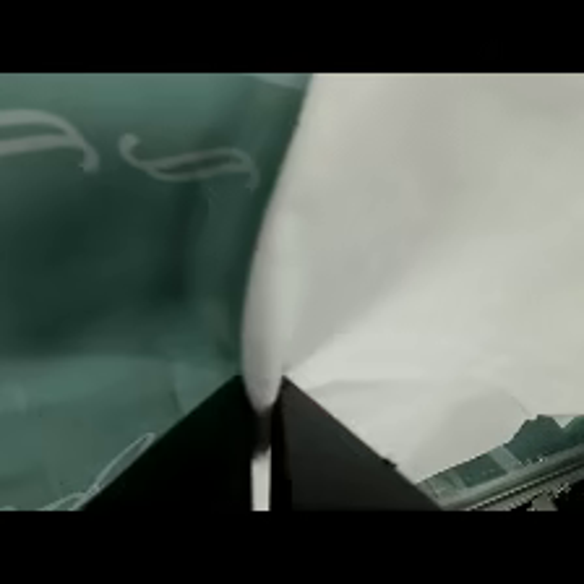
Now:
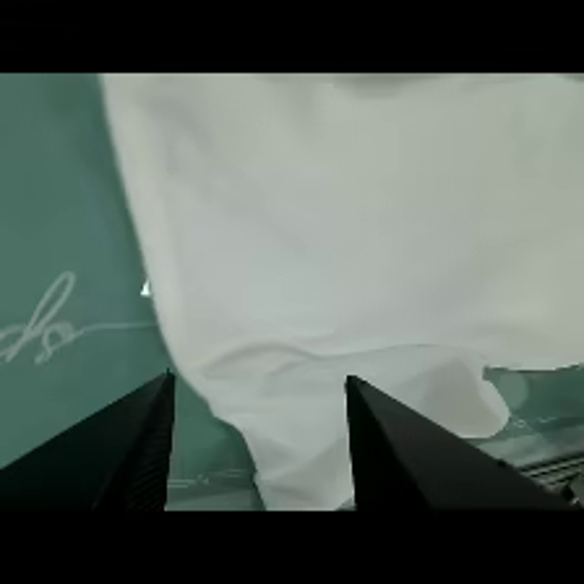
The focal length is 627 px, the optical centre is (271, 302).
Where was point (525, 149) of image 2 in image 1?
out of view
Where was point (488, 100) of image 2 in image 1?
out of view
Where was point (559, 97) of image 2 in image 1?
out of view
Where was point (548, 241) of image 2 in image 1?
out of view
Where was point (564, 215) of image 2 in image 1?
out of view
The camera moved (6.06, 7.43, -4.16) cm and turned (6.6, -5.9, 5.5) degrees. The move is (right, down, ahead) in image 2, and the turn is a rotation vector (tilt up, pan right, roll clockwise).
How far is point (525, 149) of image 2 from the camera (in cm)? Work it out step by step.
Match in image 1: out of view, so can't triangulate
Depth by eye ~ 30.9 cm
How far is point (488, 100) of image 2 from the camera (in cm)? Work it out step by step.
Match in image 1: out of view, so can't triangulate
Depth by eye ~ 27.7 cm
